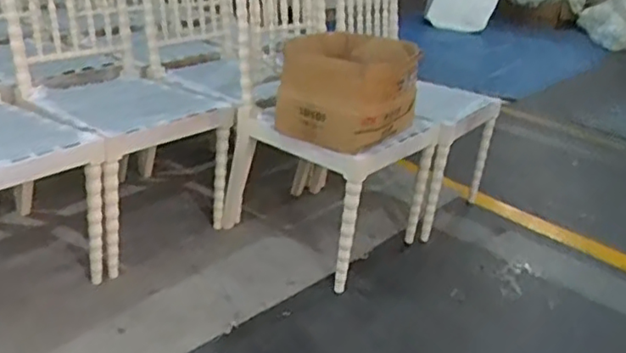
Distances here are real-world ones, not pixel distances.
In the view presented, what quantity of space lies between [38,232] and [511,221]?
1.66 m

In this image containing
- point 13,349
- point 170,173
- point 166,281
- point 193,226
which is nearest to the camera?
point 13,349

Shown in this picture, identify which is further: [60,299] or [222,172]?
[222,172]

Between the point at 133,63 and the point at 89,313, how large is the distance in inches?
33.85

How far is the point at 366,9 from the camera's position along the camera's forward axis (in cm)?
230.9

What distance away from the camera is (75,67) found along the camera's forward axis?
6.586 ft

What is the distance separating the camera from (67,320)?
1683 millimetres

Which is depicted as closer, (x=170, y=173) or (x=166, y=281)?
(x=166, y=281)

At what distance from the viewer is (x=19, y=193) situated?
6.611 ft

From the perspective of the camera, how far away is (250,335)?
1.58m

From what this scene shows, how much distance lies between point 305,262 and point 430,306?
40.2cm

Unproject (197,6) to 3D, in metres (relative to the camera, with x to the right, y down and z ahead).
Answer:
(-0.424, -0.623, 2.302)

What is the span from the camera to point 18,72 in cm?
183.1

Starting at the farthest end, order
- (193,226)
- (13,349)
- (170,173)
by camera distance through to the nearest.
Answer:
(170,173) > (193,226) > (13,349)

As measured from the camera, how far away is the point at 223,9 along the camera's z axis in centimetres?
237.6

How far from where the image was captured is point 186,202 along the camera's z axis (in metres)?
2.19

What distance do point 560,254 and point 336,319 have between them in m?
0.93

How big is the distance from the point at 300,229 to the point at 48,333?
0.80 metres

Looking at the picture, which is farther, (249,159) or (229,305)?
(249,159)

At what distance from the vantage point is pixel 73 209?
2066 mm

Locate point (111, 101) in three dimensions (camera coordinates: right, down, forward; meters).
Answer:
(-0.607, -0.226, 1.893)

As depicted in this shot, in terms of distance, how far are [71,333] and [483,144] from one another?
156.4 cm

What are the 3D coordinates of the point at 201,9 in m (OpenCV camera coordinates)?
(-0.411, -0.613, 2.311)
